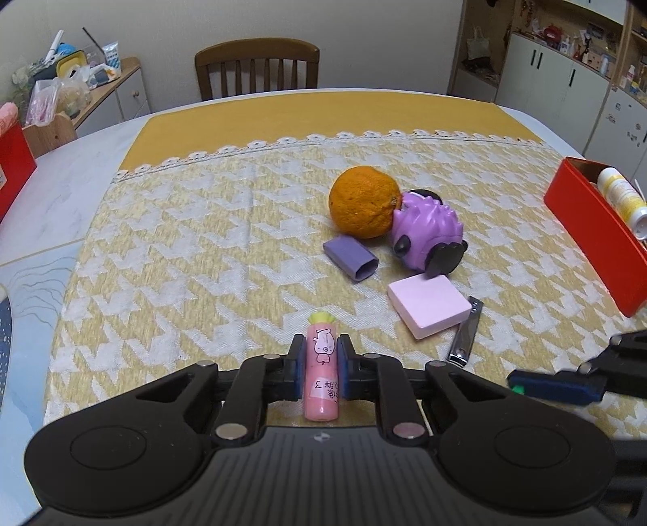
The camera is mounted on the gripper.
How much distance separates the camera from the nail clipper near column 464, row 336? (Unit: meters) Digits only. 0.172
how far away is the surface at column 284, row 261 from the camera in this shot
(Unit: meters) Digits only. 0.216
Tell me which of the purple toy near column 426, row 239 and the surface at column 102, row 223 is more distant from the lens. surface at column 102, row 223
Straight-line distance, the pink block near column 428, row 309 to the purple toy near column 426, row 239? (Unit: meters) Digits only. 0.044
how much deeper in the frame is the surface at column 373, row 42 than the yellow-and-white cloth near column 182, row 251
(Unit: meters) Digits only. 0.712
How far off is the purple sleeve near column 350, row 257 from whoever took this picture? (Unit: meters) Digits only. 0.200
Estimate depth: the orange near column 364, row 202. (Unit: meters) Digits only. 0.196
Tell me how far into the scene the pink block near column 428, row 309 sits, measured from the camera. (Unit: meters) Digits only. 0.176
